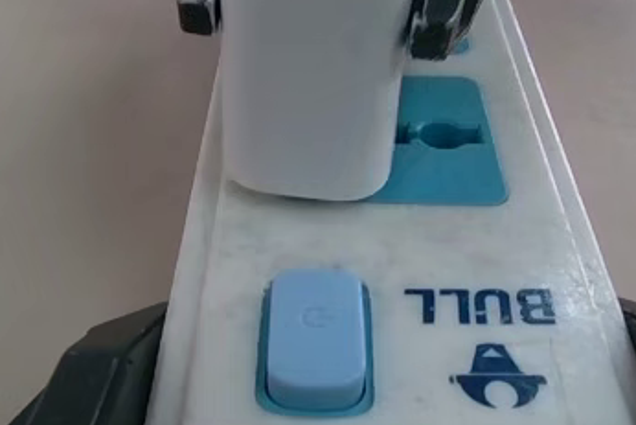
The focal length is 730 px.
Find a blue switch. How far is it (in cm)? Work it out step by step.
Position in the image: (315, 339)
Opposite edges: (260, 342), (372, 342)
Size in the image = 372 − 260 = 112 px
Actual size ≈ 1.3 cm
Depth = focal length × actual size / size in the image = 730 × 1.3 / 112 = 8.5 cm
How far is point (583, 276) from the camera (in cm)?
9.6
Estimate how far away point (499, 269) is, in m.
0.096
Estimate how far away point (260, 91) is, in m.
0.092
